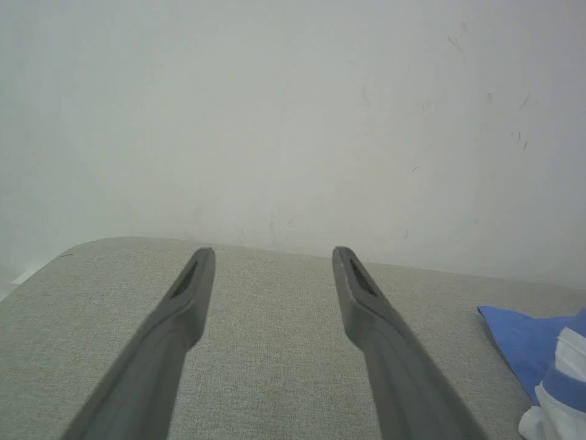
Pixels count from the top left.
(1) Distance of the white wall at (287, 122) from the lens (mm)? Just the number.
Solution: 496
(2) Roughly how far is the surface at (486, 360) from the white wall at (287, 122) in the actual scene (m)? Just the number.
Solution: 0.409
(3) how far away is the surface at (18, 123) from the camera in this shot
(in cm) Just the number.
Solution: 48.2
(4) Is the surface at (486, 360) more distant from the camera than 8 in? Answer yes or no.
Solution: Yes.
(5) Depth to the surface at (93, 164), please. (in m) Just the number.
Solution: 0.519
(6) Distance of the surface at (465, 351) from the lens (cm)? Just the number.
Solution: 29.7
